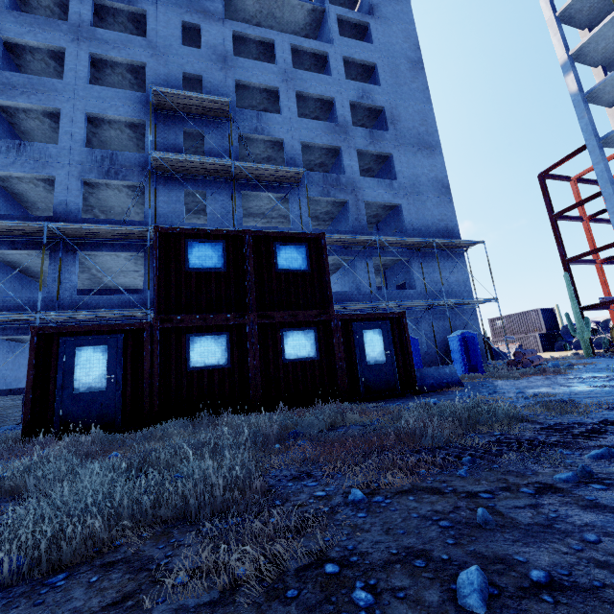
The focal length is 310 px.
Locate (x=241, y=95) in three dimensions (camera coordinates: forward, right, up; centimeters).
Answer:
(2142, -459, 1476)

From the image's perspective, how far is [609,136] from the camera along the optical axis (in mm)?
22297

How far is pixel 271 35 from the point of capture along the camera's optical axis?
21.4 metres

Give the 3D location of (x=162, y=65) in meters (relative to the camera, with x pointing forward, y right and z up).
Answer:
(18.41, -8.66, 14.47)

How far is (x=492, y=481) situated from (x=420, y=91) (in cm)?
2972

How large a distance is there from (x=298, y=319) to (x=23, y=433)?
6.62m

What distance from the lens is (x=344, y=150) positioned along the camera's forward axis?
68.6 feet

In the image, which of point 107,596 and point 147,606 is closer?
point 147,606

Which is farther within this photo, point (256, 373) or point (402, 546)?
point (256, 373)

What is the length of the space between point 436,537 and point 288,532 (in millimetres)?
919

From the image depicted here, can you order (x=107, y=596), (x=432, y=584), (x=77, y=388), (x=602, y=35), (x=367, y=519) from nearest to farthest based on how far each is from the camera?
(x=432, y=584) < (x=107, y=596) < (x=367, y=519) < (x=77, y=388) < (x=602, y=35)

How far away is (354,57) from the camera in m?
23.2

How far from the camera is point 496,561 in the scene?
1537 millimetres

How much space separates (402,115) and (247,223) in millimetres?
14255

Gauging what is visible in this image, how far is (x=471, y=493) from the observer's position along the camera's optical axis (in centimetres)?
232

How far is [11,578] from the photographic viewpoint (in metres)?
1.79

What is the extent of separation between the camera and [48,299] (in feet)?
46.1

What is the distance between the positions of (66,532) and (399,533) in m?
2.19

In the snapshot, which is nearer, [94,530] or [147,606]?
[147,606]

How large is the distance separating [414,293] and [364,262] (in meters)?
3.95

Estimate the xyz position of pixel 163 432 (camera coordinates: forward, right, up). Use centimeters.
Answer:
(596, -278, -243)

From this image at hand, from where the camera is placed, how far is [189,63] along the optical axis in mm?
18969

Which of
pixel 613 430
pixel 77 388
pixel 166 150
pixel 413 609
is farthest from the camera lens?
pixel 166 150
